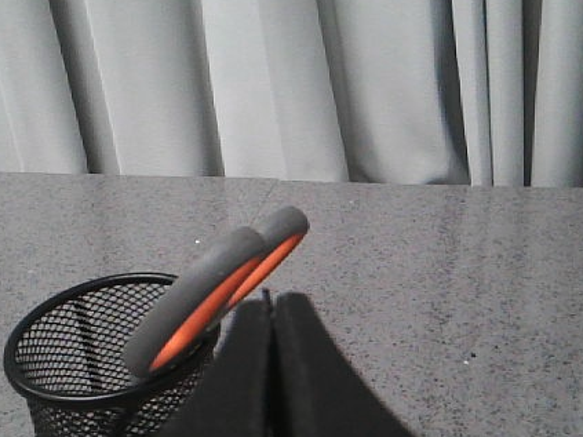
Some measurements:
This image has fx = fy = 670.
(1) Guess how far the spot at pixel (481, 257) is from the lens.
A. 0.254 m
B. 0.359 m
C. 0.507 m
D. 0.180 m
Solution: C
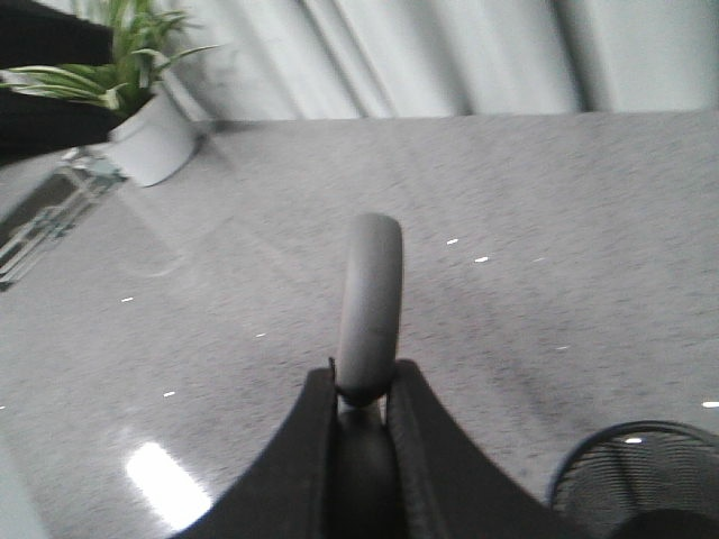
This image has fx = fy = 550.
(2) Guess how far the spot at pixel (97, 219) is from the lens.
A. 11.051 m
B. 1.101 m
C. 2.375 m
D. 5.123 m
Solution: B
